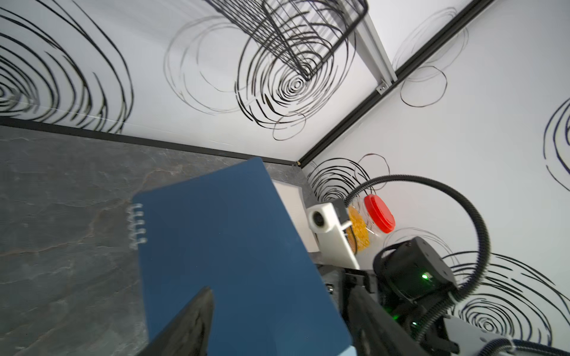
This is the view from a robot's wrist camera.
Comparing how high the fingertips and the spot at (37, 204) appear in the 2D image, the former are lower.
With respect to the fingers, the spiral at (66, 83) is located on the left.
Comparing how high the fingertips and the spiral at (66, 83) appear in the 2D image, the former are lower.
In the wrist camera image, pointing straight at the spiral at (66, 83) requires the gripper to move up.
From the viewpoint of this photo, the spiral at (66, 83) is 12 inches away.
